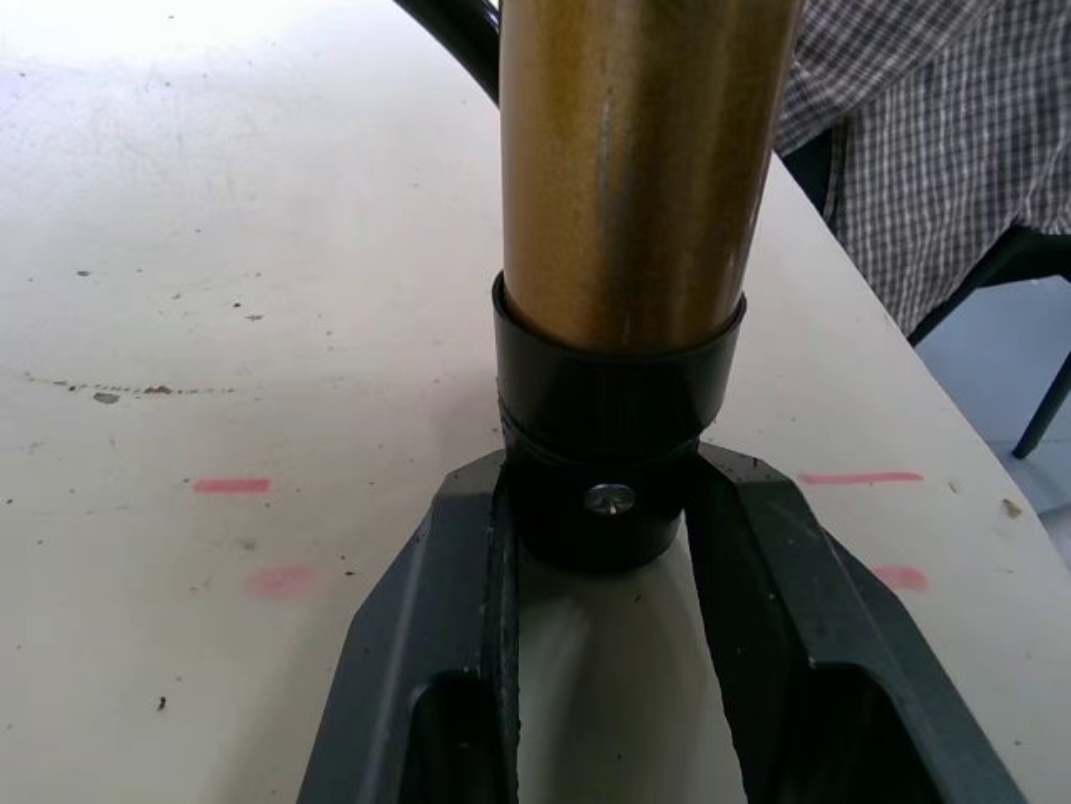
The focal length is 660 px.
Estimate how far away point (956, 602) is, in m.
0.105
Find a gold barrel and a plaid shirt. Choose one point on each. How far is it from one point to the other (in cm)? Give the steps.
Gold barrel: at (641, 101), depth ≈ 5.7 cm
Plaid shirt: at (942, 96), depth ≈ 55.0 cm
Gap across the image ≈ 41.2 cm
Depth gap = 55.0 - 5.7 = 49.3 cm
Distance = sqrt(gap across the image^2 + depth gap^2) = sqrt(41.2^2 + 49.3^2) = 64.2 cm
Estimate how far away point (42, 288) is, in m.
0.135
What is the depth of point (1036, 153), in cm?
57.8
